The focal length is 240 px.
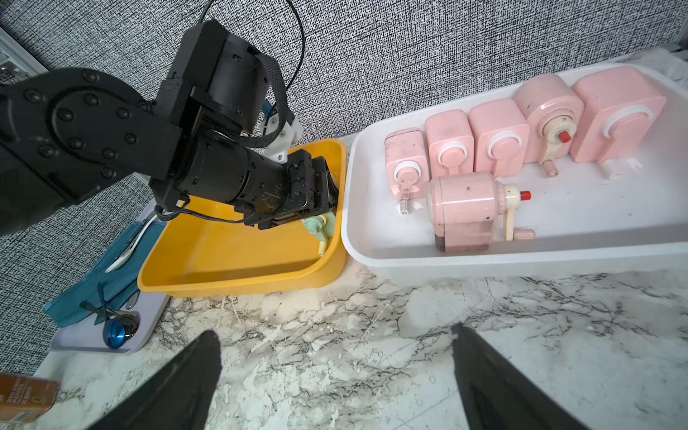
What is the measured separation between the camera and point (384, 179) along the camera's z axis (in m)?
0.416

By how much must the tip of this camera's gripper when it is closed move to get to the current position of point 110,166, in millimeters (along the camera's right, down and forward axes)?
(-129, -73, 42)

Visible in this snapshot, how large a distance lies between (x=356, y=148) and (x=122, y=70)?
59.6 cm

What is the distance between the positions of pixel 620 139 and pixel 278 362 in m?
0.463

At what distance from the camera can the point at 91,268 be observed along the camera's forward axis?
0.562m

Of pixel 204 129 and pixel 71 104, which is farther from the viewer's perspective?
pixel 204 129

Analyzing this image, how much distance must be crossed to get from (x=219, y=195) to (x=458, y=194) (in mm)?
227

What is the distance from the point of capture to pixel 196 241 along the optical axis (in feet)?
1.606

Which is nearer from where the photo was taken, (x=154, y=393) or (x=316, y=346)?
(x=154, y=393)

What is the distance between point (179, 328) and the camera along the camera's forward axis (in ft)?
1.303

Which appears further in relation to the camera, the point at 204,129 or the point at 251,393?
the point at 251,393

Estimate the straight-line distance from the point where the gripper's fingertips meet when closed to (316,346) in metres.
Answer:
0.232

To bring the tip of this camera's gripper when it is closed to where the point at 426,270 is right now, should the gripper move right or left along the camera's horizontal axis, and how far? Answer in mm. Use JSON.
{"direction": "right", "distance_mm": 96}

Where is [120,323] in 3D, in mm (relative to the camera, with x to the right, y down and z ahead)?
(-386, 192, 431)

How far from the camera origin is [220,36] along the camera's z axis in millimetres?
178

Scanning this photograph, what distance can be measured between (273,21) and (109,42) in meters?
0.373

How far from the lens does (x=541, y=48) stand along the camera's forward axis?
427 millimetres

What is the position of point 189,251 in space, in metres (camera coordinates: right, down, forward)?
(-0.286, 0.079, 0.473)

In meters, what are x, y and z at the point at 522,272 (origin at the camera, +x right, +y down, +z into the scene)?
(0.179, 0.056, 0.228)

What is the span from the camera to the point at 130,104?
13.9 centimetres

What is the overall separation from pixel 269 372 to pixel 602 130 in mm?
470

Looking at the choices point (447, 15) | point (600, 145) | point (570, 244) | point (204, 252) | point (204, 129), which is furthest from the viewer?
point (204, 252)

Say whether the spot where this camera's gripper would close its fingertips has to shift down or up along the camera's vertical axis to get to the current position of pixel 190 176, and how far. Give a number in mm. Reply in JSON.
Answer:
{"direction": "up", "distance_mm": 72}

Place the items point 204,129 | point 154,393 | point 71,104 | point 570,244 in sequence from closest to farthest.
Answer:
point 154,393 → point 71,104 → point 204,129 → point 570,244

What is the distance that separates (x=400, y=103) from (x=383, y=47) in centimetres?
11.0

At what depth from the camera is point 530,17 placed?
1.317 feet

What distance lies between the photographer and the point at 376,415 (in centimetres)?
23.7
